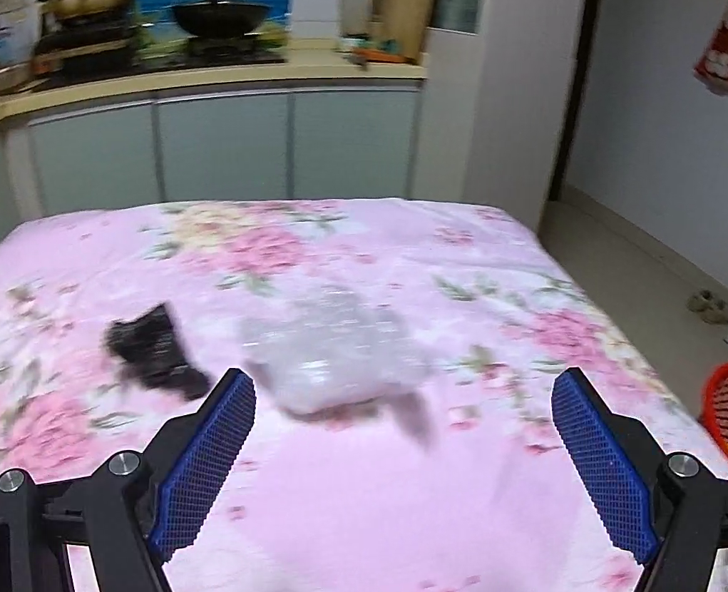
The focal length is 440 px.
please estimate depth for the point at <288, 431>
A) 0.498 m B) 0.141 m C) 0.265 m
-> C
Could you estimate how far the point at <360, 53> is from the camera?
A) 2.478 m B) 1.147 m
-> B
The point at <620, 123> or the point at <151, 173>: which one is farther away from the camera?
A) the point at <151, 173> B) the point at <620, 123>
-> B
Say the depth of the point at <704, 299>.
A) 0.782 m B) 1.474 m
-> B
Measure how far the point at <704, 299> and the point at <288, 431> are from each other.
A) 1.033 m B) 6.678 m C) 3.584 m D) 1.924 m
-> D
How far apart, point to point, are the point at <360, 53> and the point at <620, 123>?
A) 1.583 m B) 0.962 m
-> A
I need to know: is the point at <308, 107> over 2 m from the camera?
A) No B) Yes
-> A
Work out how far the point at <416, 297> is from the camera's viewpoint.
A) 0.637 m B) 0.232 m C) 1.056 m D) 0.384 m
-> D
